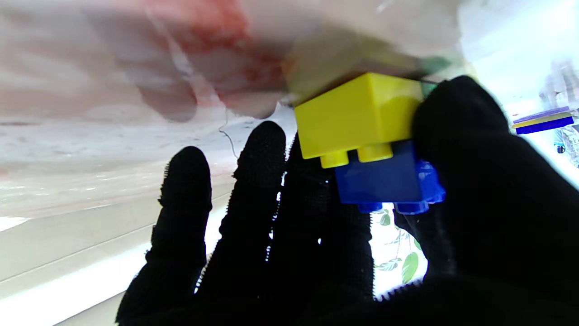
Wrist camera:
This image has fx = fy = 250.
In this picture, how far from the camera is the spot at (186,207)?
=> 3.9 inches from the camera.
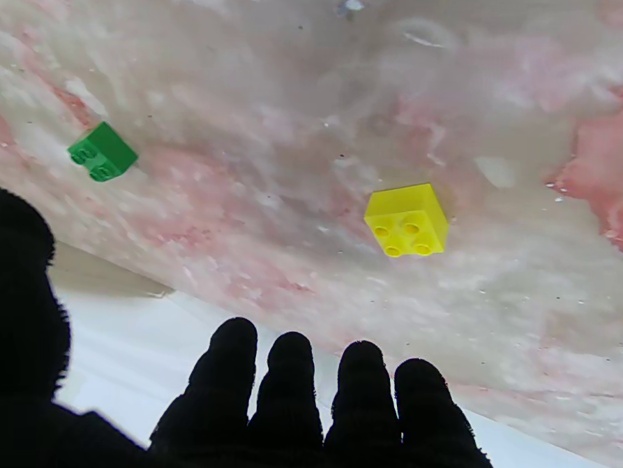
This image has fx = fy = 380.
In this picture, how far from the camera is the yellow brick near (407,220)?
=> 8.0 inches from the camera.
